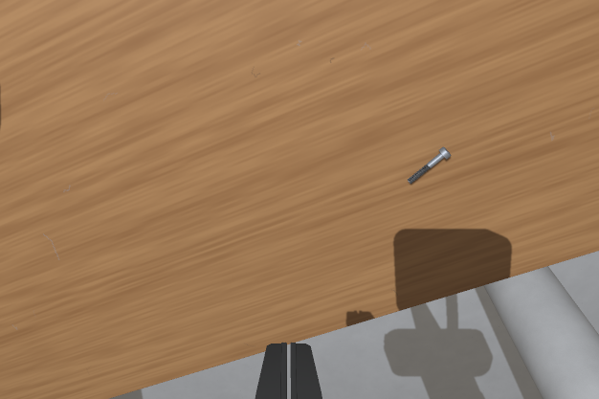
The end-effector-frame vertical offset from the gripper line to the bolt comes out to 0.9 centimeters up.
To grasp the bolt, the jaws have to slide right.
The bolt lies ahead of the gripper tips, along the gripper axis, by 10.8 centimeters.
